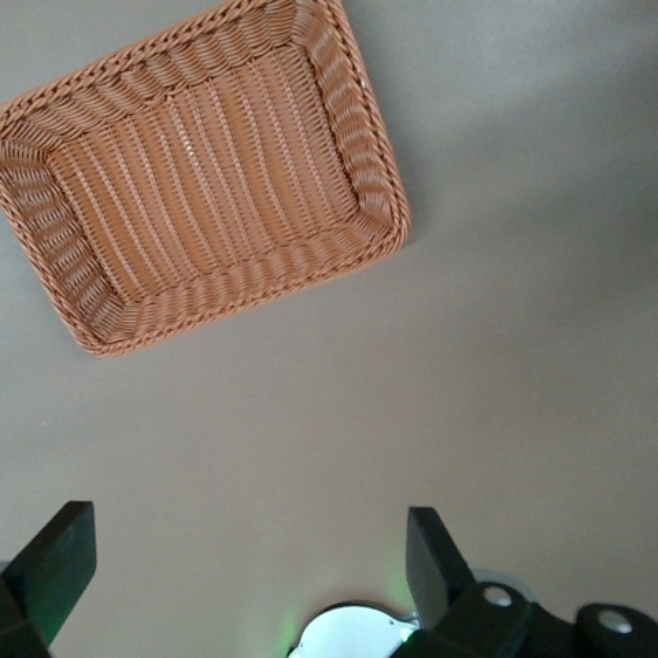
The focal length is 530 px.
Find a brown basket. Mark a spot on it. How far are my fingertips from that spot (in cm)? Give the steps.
Where the fingertips would meet: at (251, 535), depth ≈ 16.4 cm
Brown basket: at (203, 174), depth ≈ 52.4 cm
Forward = object depth - fingertip depth = 52.4 - 16.4 = 36.0 cm
Right of the fingertips ≈ -7.0 cm
Down from the fingertips ≈ -22.0 cm
Total distance = √(forward² + right² + down²) = √(36.0² + (-7.0)² + (-22.0)²) = 42.8 cm
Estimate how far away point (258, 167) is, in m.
0.520
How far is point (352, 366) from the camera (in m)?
0.588
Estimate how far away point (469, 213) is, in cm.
53.3
